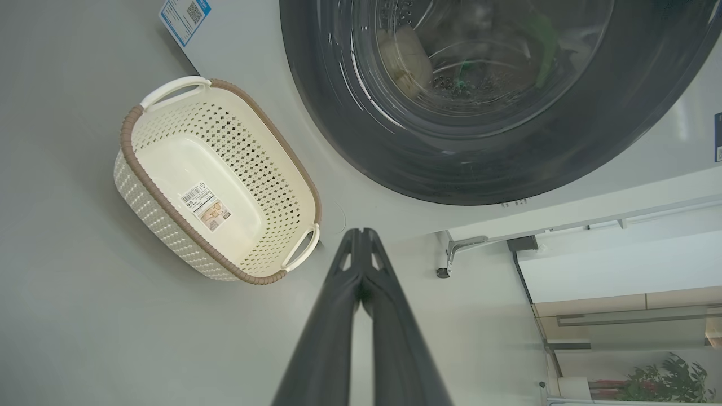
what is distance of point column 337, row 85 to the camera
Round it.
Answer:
41 centimeters
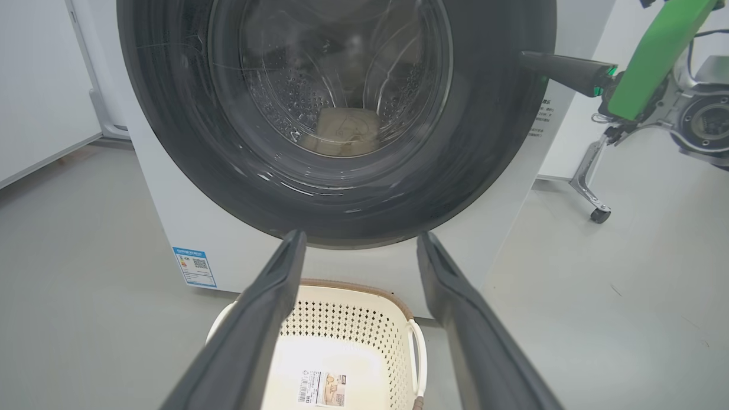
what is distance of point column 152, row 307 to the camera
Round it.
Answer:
58 centimeters
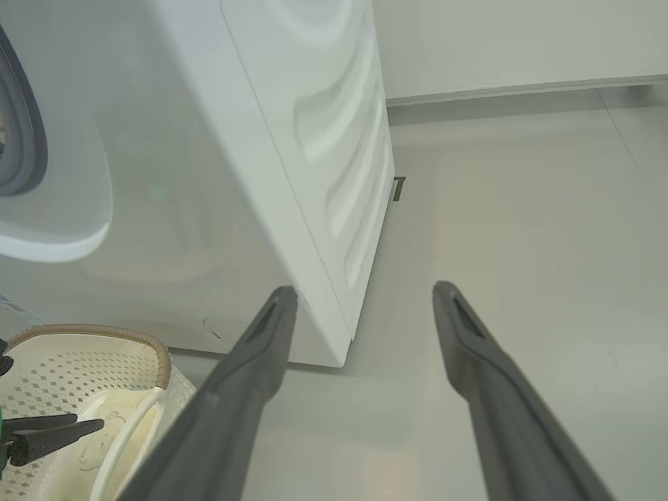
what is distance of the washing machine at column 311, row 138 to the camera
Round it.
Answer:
32 centimeters
